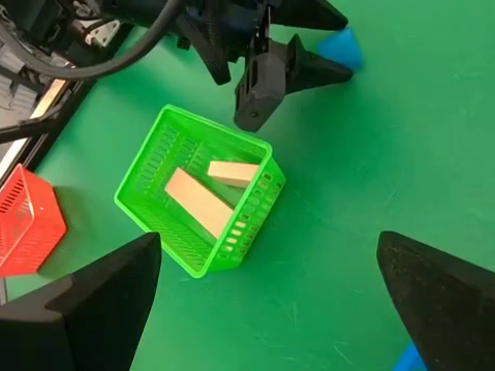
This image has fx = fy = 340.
lateral offset of the blue block at (339, 50) from the gripper fingers? -> Roughly 8 cm right for the blue block at (339, 50).
Along the approach direction, how far is the blue block at (339, 50) past the fingertips? -> Still 21 cm.
aligned with the green tray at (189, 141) within 2.8 cm? Write 1 for yes and 0 for no. -> 0
What vertical correction in the tool frame aligns the tool tip with the blue block at (339, 50)? -> Moving 7 cm up aligns it.
